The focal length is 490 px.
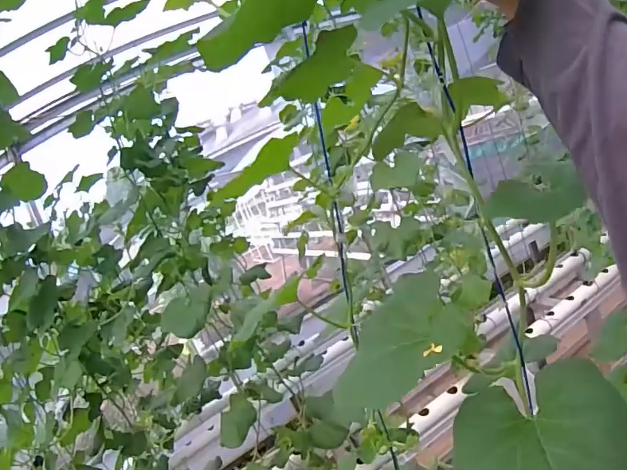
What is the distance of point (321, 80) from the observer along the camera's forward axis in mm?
452

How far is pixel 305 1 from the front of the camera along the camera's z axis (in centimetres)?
43.7

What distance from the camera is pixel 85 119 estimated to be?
1.176 metres

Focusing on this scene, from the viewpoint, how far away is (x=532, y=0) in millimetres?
276

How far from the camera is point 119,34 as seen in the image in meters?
1.158

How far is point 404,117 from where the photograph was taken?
0.476m

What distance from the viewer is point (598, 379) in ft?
1.029

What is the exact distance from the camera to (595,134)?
0.228 meters
